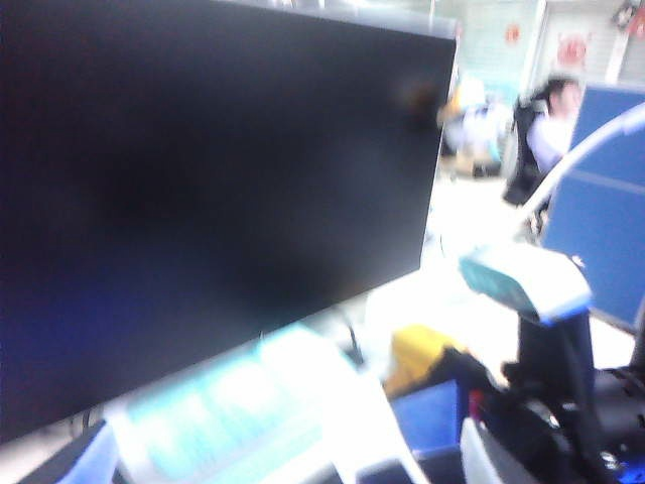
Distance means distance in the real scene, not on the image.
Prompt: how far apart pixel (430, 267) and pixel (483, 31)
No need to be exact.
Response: The distance is about 4442 mm.

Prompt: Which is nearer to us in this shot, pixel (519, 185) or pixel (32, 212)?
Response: pixel (32, 212)

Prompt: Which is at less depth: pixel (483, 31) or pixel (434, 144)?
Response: Looks like pixel (434, 144).

